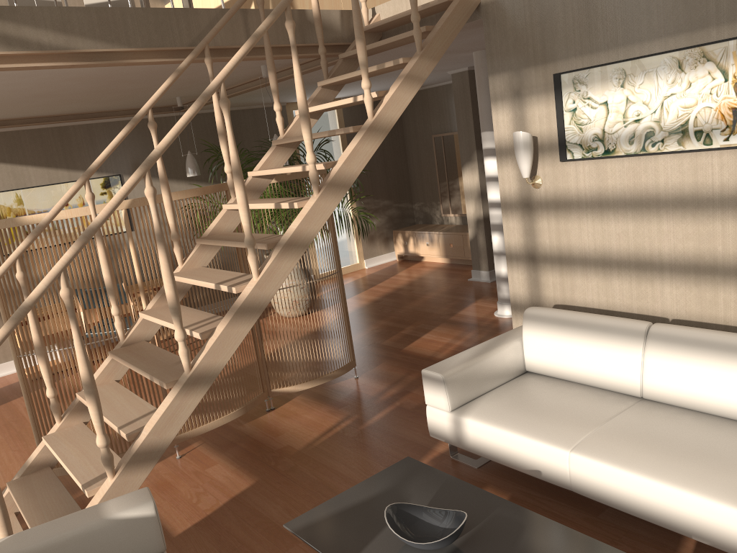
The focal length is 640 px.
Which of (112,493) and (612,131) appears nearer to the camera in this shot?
(112,493)

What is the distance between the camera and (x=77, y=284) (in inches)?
144

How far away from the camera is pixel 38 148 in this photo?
6.50 metres

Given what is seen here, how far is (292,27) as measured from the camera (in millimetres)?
3077

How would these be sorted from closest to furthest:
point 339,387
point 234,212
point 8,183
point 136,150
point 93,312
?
point 93,312 < point 234,212 < point 339,387 < point 8,183 < point 136,150

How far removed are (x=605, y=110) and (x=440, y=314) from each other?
3289 millimetres

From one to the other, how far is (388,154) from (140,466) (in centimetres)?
719

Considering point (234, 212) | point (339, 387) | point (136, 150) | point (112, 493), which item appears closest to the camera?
point (112, 493)

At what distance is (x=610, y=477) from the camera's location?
256 cm

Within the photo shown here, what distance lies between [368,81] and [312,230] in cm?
86

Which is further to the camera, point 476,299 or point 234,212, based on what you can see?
point 476,299

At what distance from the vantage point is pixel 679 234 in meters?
3.25

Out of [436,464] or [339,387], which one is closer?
[436,464]

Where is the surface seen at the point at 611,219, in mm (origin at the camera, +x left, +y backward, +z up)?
(-1340, -3522, 312)

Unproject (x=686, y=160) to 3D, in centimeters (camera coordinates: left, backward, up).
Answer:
(-156, -313, 57)

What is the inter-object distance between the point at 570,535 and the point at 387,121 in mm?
2217

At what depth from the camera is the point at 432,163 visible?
9.19 m

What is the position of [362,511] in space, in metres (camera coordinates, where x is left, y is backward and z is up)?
(0.03, -2.63, -0.97)

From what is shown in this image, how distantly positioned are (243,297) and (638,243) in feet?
6.89

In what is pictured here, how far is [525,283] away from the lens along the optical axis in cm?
410

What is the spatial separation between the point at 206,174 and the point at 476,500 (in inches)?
235

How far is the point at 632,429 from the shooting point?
9.11 feet

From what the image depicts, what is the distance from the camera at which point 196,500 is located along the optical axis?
3.50m
